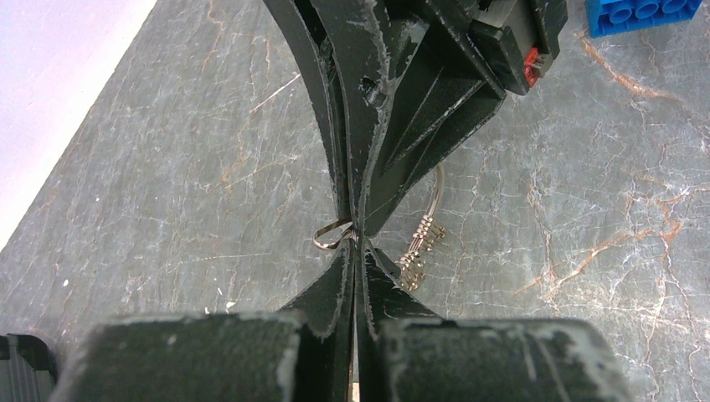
the point at (177, 155) observed depth (cm) = 40.5
camera depth of the point at (659, 257) (cm) = 21.8
the point at (520, 167) depth (from camera) (cm) = 26.7
the point at (112, 91) distance to camera (cm) = 50.1
the point at (430, 337) depth value (cm) = 3.3
